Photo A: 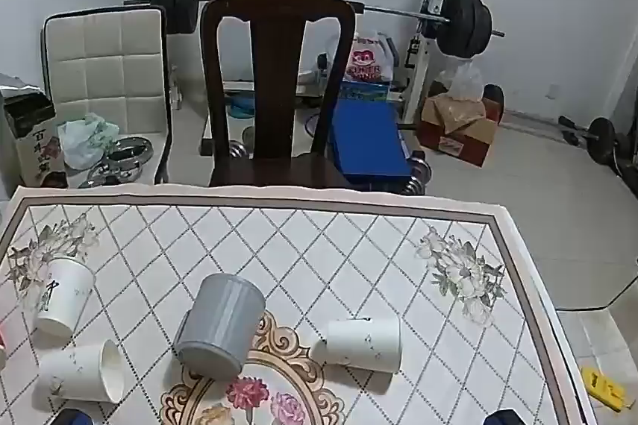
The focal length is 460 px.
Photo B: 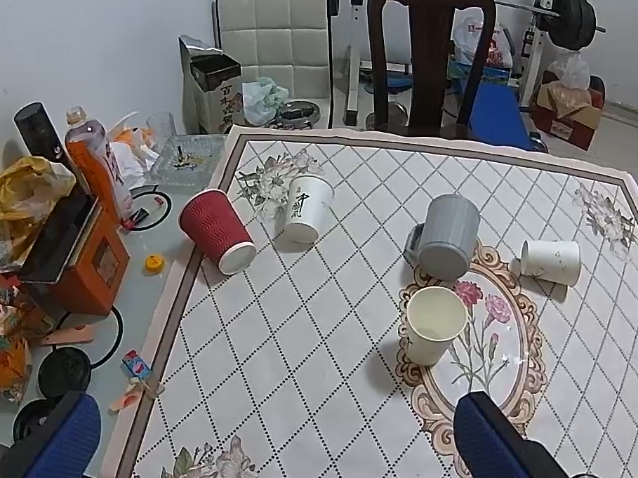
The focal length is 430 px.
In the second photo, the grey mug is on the right.
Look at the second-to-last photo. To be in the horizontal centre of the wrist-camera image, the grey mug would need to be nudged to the right.
